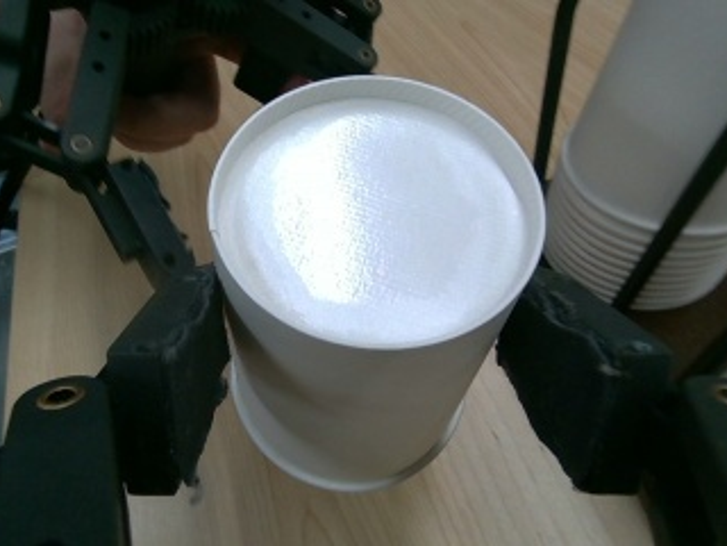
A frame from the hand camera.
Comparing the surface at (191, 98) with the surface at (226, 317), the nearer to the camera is the surface at (226, 317).
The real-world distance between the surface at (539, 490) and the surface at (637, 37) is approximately 156 mm.
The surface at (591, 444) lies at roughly 74 mm from the camera.
